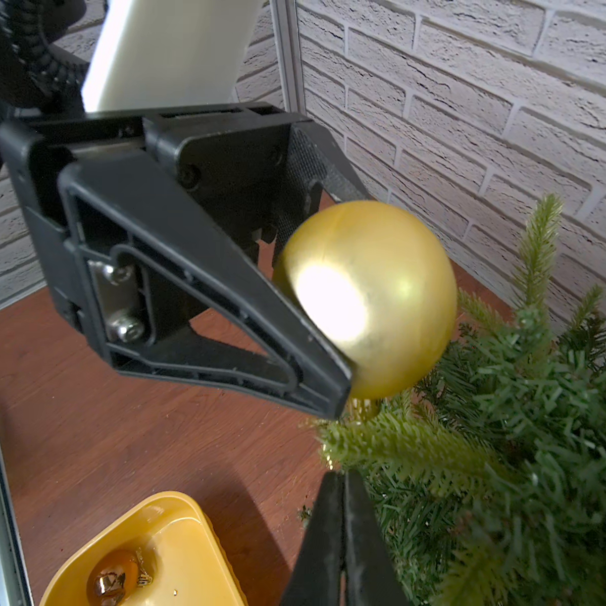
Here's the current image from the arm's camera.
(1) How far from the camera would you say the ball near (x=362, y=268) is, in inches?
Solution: about 3.6 inches
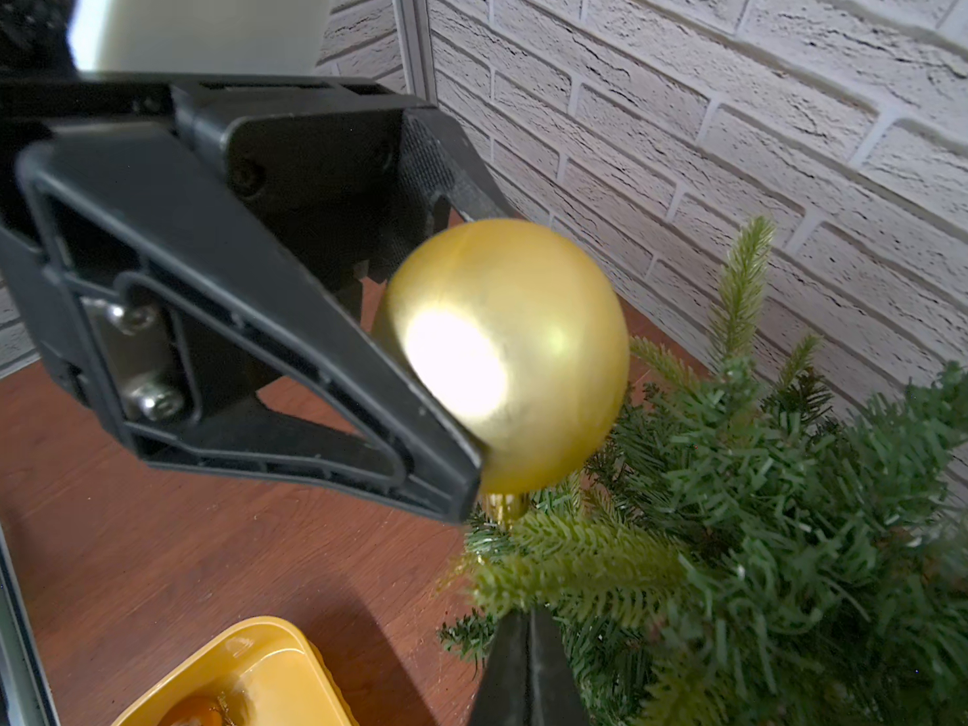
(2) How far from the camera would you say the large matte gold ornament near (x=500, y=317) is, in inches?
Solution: about 3.3 inches
